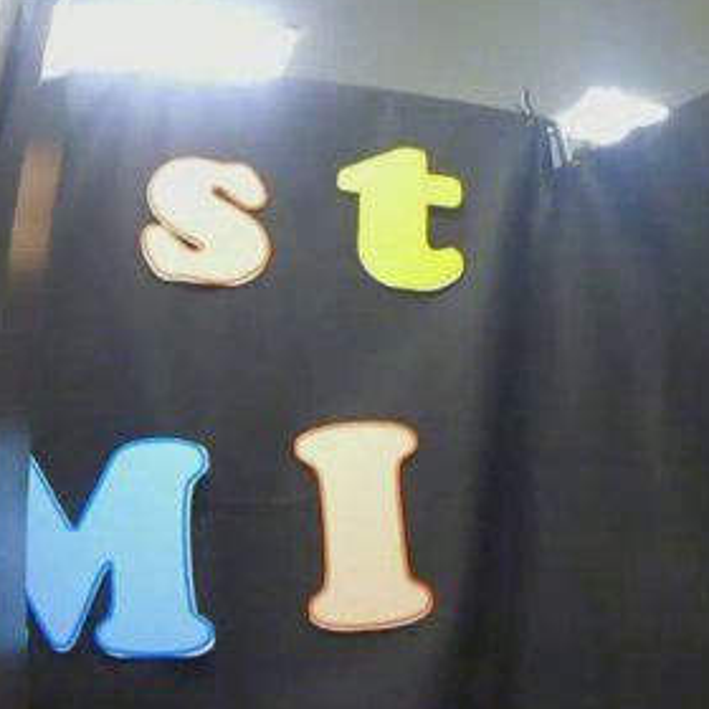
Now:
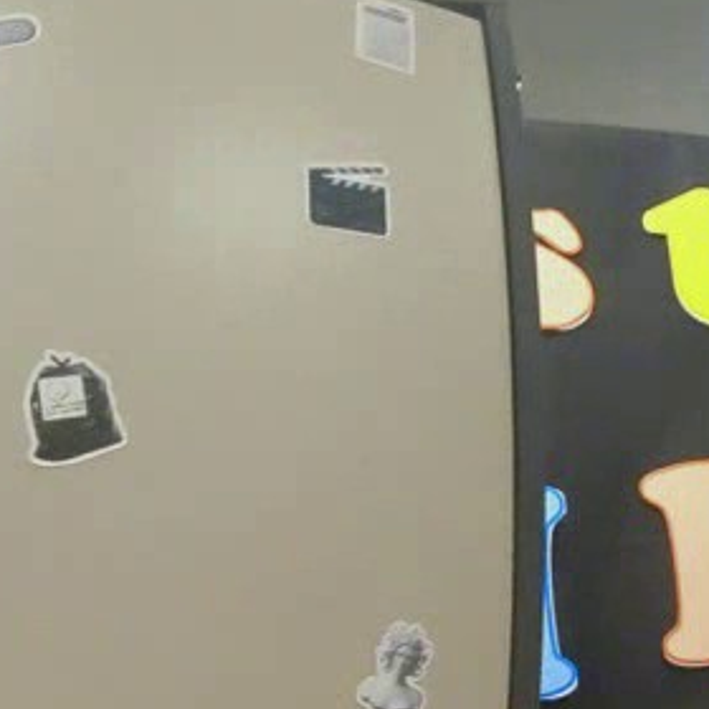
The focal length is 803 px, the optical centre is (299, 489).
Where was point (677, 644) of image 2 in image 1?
[323, 607]
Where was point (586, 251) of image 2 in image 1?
[269, 207]
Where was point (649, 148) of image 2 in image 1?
[357, 105]
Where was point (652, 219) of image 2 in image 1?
[347, 176]
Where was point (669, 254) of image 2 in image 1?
[358, 213]
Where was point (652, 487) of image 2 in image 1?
[307, 447]
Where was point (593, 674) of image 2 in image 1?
[227, 633]
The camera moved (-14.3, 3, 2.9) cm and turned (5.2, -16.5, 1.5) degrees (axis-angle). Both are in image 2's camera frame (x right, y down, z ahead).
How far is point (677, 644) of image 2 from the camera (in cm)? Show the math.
Match in image 1: (323, 607)
Lens distortion: too large to triangulate
Estimated depth ≈ 82.3 cm
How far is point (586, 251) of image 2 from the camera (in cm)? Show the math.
Match in image 1: (269, 207)
Lens distortion: too large to triangulate
Estimated depth ≈ 98.2 cm
